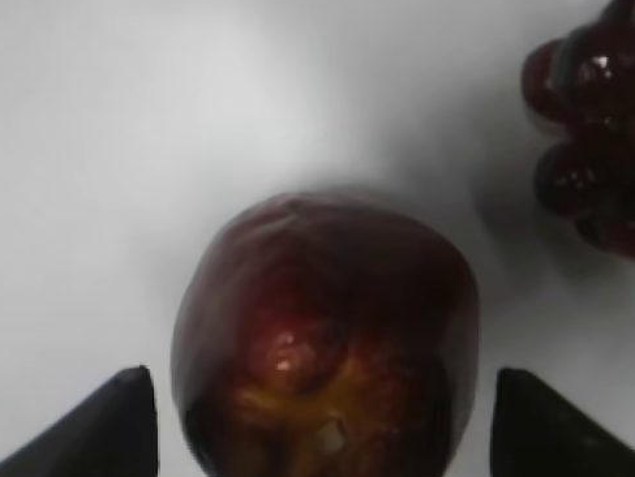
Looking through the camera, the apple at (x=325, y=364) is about 112 mm away.
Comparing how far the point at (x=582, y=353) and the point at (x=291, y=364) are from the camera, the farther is the point at (x=582, y=353).
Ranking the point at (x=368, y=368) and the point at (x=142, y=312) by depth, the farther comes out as the point at (x=142, y=312).
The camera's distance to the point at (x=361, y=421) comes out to 113 mm.
